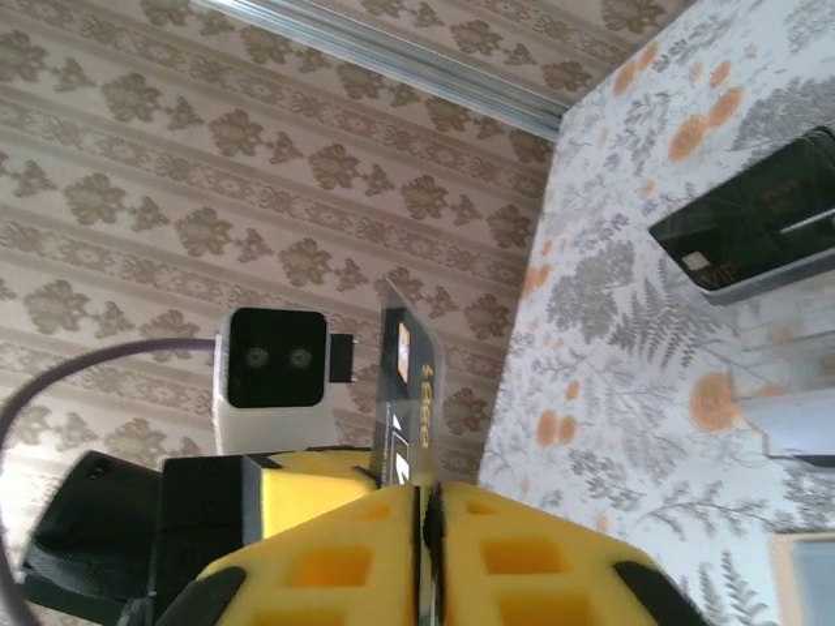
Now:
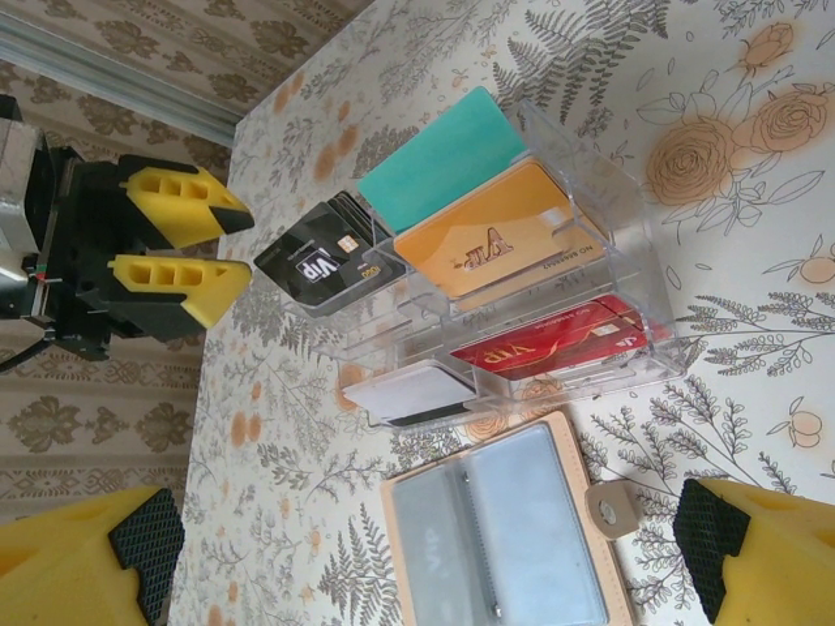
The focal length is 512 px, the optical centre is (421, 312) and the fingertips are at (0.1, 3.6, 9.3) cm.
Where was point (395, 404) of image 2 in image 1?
[822, 437]
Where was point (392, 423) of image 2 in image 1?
[801, 458]
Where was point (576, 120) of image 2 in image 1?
out of view
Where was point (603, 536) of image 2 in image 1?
out of view
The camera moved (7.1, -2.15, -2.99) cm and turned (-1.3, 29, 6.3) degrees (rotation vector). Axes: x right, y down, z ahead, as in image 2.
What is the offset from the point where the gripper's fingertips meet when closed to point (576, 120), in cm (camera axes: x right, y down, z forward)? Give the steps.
Match in image 1: out of view, so can't triangulate
Estimated depth: about 29.7 cm
Right of the camera: about 9.1 cm
Down from the camera: about -11.3 cm
From the fingertips = (right, down, depth) - fingertips = (9.1, -11.3, 29.7) - (0.1, 3.6, 9.3) = (9.0, -14.9, 20.4) cm
Between the fingers? no
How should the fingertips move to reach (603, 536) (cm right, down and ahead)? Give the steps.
Match in image 1: out of view, so can't triangulate
Estimated depth: about 23.5 cm
Right of the camera: about 8.5 cm
Down from the camera: about 10.4 cm
From the fingertips = (right, down, depth) - fingertips = (8.5, 10.4, 23.5) - (0.1, 3.6, 9.3) = (8.4, 6.8, 14.2) cm
Between the fingers? no
